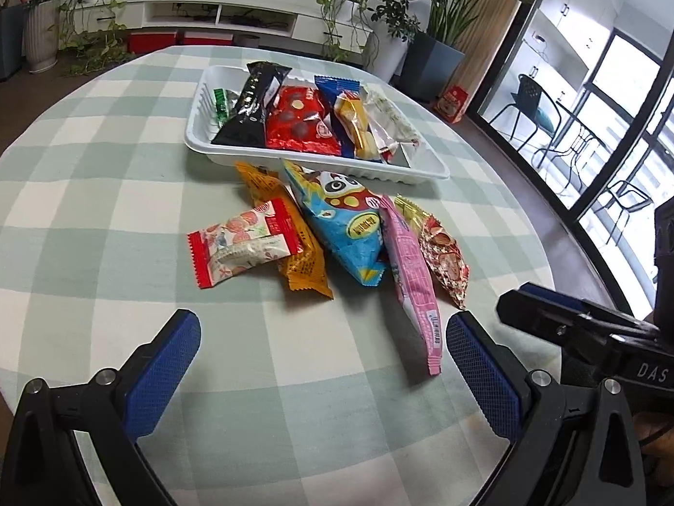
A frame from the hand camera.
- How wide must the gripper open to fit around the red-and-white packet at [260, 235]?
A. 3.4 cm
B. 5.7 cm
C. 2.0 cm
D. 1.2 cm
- A.
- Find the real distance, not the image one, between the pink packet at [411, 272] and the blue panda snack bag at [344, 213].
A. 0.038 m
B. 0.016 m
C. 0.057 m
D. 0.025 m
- C.
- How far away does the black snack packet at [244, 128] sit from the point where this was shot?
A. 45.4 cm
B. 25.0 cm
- B.
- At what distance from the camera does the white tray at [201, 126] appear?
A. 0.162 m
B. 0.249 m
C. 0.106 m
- B.
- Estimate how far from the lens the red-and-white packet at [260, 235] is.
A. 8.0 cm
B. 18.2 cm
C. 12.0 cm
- B.
